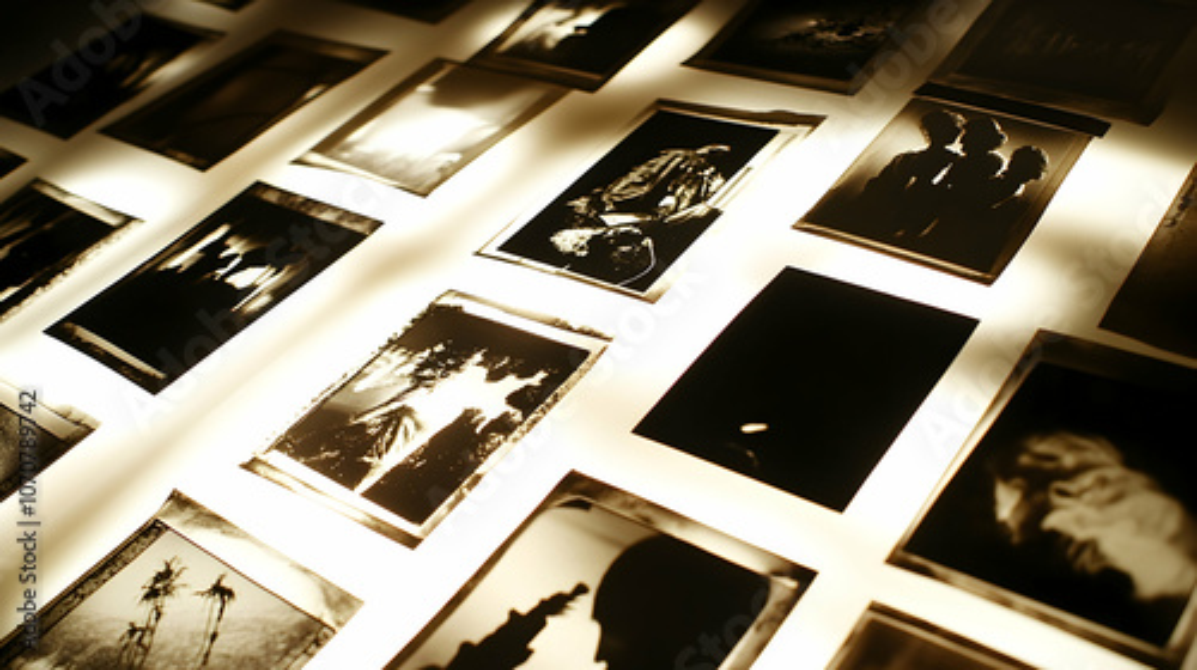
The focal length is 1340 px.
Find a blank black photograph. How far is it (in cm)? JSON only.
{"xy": [807, 386], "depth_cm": 47.9}
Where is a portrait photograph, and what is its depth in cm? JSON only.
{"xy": [429, 412], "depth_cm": 50.7}
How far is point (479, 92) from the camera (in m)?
0.679
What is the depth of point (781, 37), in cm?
65.4
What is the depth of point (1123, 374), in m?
0.458
